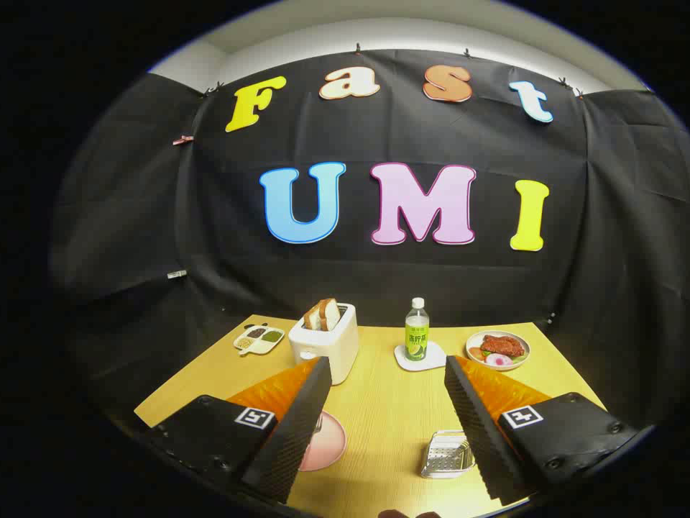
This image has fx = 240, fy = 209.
(1) Is the spot at x=491, y=181 or the desk at x=387, y=410 the nearer one?
Solution: desk at x=387, y=410
(2) Let me know the depth of the spot at x=591, y=309. [meters] Digits only.
Solution: 0.517
(3) What depth would a depth sensor at the camera report for the spot at x=548, y=203 in meters? Digits only.
Solution: 0.625
(4) Estimate how far from the lens the spot at x=476, y=103 is. [meters] Digits only.
Solution: 0.599
(5) Please tell me whether the spot at x=516, y=168 or the spot at x=339, y=343 is farther from the camera.
Solution: spot at x=516, y=168
(6) Measure the desk at x=387, y=410 to the spot at x=339, y=343, straight line. [meters] Digits only.
Solution: 0.211
